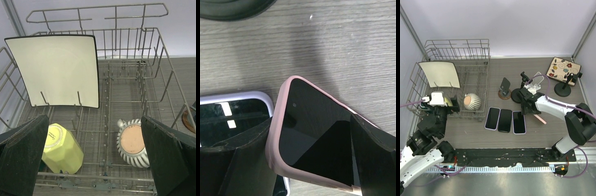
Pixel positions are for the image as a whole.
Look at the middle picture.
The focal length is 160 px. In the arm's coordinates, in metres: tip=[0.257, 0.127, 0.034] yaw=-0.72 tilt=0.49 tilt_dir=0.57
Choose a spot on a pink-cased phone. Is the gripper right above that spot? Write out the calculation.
Pink-cased phone: at (297, 134)
Going straight down, the gripper lands at: (317, 117)
Gap right in the image ≈ -0.019 m
Gap up in the image ≈ 0.011 m (measured parallel to the ground, though from here the point appears below the landing spot)
Image right, in the arm's axes = (cos(yaw), sin(yaw)) = (cos(-0.72), sin(-0.72)) = (0.752, -0.659)
Image up, in the arm's axes = (-sin(yaw), cos(yaw)) = (0.659, 0.752)
Move = gap right * image right + gap up * image up = -0.019 * (0.752, -0.659) + 0.011 * (0.659, 0.752) = (-0.007, 0.021) m
Goal = tip + move = (0.257, 0.127) + (-0.007, 0.021) = (0.250, 0.148) m
Distance to move = sqrt((-0.007)^2 + 0.021^2) = 0.022 m
Lined up (within 0.02 m)? 0.022 >= 0.02, so no
